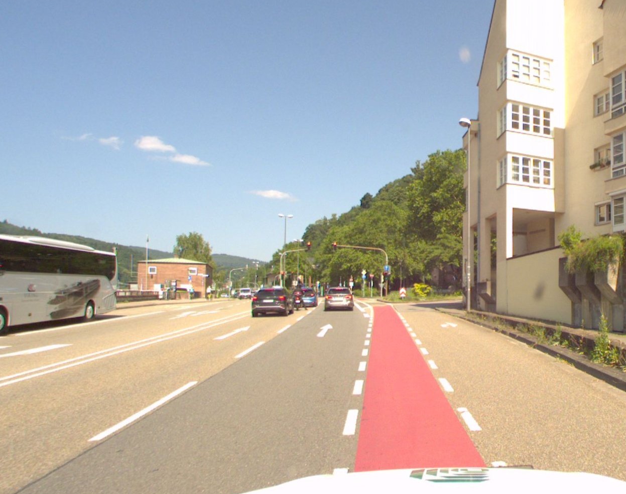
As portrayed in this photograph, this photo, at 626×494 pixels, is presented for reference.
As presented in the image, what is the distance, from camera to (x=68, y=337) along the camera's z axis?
19550 mm

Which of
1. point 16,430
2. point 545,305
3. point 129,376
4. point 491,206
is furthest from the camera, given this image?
point 491,206

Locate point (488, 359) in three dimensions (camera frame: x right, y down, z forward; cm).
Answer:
(364, 230, 942)

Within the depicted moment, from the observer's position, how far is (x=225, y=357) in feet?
39.3

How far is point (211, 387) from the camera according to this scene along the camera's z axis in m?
8.28

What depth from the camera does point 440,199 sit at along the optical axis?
61.0 meters

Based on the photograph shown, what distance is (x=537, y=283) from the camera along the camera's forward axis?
739 inches

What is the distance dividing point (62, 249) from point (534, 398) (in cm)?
2290

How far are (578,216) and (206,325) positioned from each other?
60.1 feet

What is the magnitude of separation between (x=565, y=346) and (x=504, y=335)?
4.28 meters

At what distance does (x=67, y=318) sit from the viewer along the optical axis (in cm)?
2484

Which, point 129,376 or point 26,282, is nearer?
point 129,376

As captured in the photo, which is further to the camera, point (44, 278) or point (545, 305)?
point (44, 278)

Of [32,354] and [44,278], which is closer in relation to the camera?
[32,354]

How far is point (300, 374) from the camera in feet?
29.4

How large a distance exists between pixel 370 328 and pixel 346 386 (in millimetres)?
10371

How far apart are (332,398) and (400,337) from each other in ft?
26.3

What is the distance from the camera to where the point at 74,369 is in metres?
11.2

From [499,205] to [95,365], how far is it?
763 inches

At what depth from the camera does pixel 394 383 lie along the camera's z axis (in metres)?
7.67

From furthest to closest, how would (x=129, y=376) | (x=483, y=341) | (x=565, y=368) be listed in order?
(x=483, y=341) > (x=129, y=376) > (x=565, y=368)

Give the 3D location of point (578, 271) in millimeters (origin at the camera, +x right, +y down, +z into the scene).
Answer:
(8614, 711, 14247)

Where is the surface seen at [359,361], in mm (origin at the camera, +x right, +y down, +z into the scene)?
(1028, 2359, 10110)
